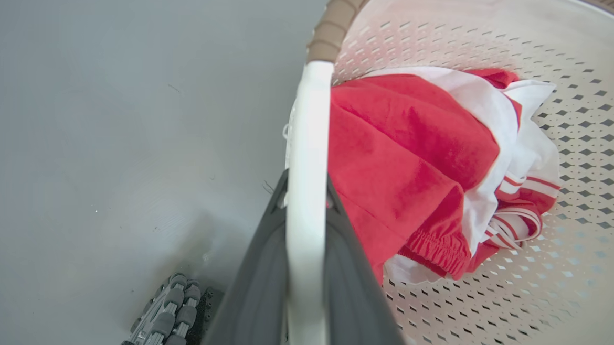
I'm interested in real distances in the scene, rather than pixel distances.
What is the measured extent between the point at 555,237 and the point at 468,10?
0.212m

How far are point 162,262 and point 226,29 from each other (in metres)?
0.348

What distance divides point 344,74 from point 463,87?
9.1 centimetres

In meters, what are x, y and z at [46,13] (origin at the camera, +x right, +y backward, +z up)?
(-0.322, -0.276, 0.196)

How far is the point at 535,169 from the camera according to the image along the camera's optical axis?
0.753ft

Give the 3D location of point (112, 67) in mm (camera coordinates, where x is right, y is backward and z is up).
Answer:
(-251, -308, 136)

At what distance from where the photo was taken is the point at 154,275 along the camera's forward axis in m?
0.370

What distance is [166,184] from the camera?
352 mm

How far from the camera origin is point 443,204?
166mm

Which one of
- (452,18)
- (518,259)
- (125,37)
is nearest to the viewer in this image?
(452,18)

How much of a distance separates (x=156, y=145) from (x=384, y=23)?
322 millimetres

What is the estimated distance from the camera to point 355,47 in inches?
5.99

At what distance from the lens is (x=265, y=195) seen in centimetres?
39.4

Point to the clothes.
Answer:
(406, 148)

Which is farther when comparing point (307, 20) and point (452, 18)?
point (307, 20)

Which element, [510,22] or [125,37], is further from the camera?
[125,37]

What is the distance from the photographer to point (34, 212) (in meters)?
0.308

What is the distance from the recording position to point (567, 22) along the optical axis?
156mm
